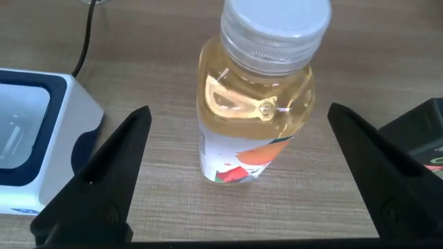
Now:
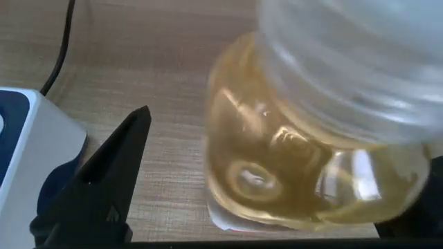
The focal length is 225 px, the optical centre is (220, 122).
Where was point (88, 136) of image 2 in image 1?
[104, 115]
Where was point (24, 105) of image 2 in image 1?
[63, 85]
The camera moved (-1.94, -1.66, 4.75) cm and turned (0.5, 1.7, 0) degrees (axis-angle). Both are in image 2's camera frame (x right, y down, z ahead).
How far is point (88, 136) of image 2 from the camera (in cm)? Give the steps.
Match in image 1: (104, 115)
Lens distortion: small
Without the rotation = (104, 115) rotated by (-0.5, -1.7, 0) degrees = (95, 117)
Parallax in y = 117 − 136 = -19 px
Pixels from centre = 117 − 122 = -5 px
Depth = (focal length × move down − pixels from centre × move ahead) ÷ parallax = (225 × (-1.66) − (-5) × 4.75) ÷ (-19) = (-373.5 − (-23.75)) ÷ (-19) = -349.75 ÷ (-19) = 18.4 cm
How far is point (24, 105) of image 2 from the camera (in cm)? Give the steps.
Match in image 1: (63, 85)
Lens distortion: small
Without the rotation = (63, 85) rotated by (-0.5, -1.7, 0) degrees = (53, 86)
Parallax in x = 53 − 24 = 29 px
Pixels from centre = 53 − 220 = -167 px
Depth = (focal length × move right − pixels from centre × move ahead) ÷ parallax = (225 × (-1.94) − (-167) × 4.75) ÷ 29 = (-436.5 − (-793.25)) ÷ 29 = 356.75 ÷ 29 = 12.3 cm
